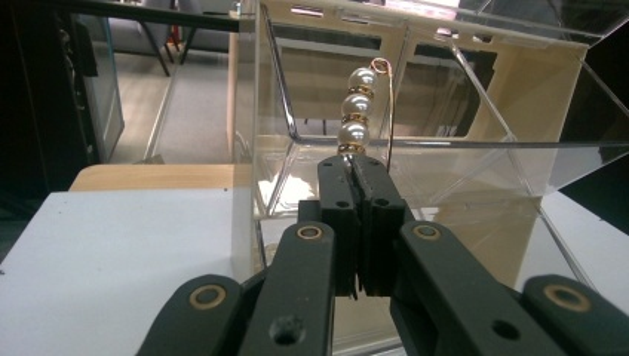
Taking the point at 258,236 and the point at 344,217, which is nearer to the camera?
the point at 344,217

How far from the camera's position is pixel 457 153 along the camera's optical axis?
0.168 metres

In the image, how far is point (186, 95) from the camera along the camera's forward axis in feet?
8.194

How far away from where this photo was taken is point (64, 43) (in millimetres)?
1088

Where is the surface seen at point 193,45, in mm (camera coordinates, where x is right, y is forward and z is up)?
(-1231, 3256, 1353)

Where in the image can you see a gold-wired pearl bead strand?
(358, 111)

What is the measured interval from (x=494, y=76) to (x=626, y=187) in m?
0.937

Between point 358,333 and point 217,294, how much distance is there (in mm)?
249

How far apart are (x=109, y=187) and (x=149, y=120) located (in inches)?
71.37

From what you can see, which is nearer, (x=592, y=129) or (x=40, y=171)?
(x=592, y=129)

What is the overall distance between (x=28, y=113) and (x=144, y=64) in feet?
7.375

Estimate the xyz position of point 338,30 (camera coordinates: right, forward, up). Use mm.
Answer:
(15, 202, 93)

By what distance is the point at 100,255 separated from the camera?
31.7 cm

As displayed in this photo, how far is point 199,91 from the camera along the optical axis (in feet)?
8.625

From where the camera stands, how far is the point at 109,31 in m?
1.541

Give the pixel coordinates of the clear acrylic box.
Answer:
(475, 159)

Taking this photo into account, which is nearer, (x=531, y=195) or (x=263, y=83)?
(x=263, y=83)

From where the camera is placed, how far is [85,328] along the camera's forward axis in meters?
0.256

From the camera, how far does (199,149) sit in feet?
6.023
